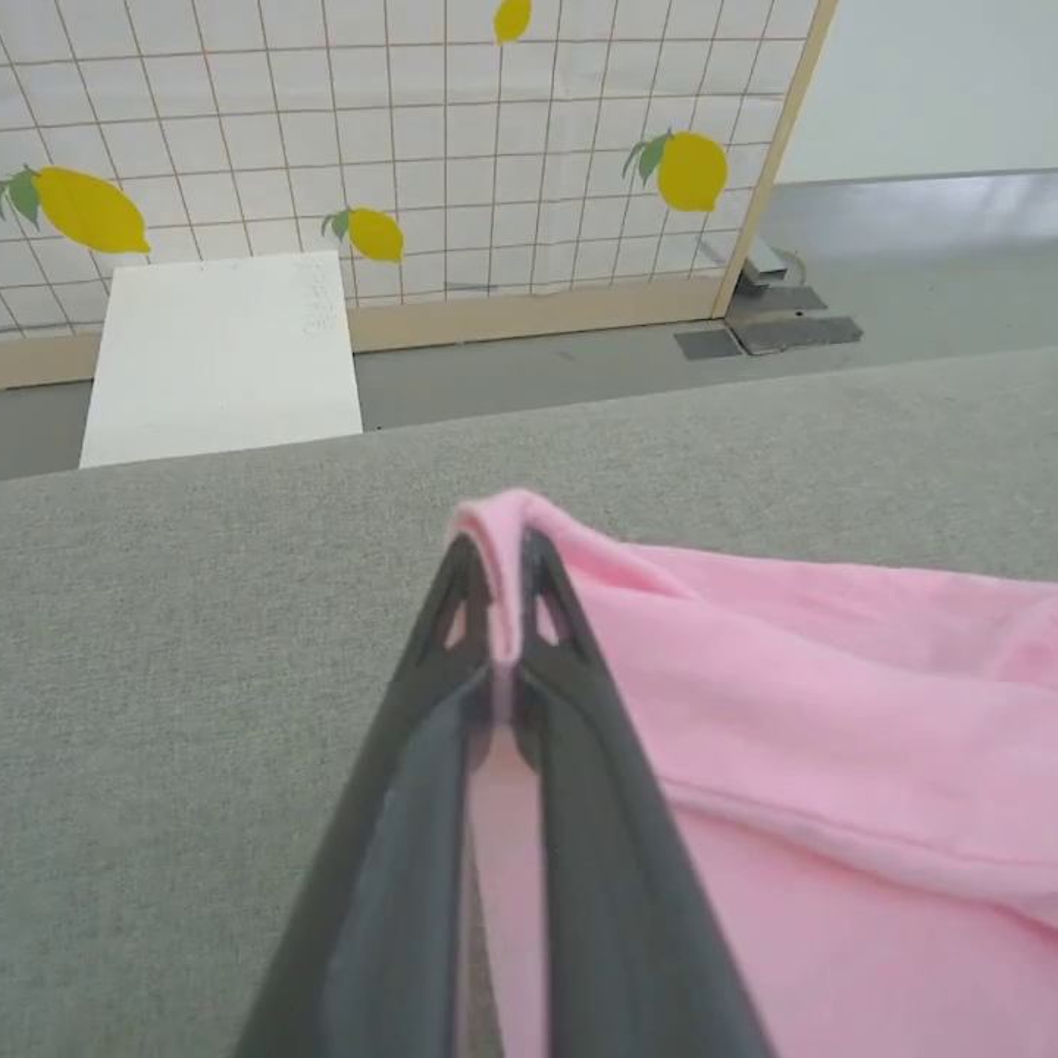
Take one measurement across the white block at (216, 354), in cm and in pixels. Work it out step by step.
True span ≈ 21.8 cm
Opposite edges: (98, 368), (347, 339)
Apparent span = √((347 - 98)² + (368 - 339)²) = 251 px
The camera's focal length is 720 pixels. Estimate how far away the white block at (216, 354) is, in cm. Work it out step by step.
Depth = focal length · true span / apparent span = 720 · 21.8 / 251 = 62.5 cm
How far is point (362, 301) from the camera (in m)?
0.787
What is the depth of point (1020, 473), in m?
0.294
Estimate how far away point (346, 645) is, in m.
0.233
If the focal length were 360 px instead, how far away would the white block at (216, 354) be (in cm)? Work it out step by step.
Depth = focal length · true span / apparent span = 360 · 21.8 / 251 = 31.3 cm
